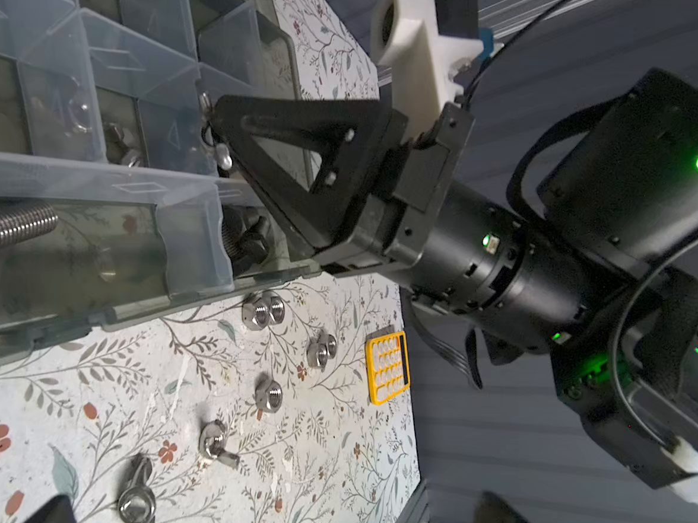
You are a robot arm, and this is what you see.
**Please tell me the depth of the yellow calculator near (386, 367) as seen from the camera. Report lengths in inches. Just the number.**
23.5

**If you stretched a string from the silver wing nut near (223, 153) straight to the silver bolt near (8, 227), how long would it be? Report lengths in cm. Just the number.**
10.1

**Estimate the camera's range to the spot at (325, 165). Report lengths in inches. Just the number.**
8.2

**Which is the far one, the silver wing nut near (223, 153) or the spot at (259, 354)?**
spot at (259, 354)

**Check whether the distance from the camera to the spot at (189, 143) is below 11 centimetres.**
no

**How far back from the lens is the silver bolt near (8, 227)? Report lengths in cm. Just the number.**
14.9

